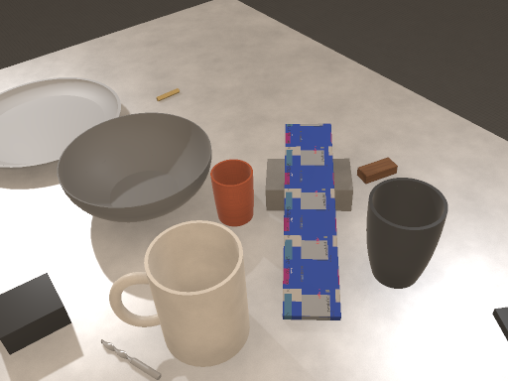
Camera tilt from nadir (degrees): 49
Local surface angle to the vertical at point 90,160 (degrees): 39
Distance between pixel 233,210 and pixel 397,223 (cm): 17.0
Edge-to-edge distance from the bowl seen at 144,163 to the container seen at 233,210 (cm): 0.8
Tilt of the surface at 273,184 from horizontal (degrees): 0
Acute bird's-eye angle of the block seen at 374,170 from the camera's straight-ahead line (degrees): 69
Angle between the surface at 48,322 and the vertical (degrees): 0
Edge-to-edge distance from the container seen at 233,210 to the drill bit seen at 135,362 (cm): 17.7
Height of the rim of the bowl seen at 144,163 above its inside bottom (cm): 5.6
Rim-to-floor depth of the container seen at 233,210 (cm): 5.9
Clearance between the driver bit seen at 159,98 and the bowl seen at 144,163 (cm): 12.8
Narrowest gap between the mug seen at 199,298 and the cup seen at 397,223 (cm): 12.0
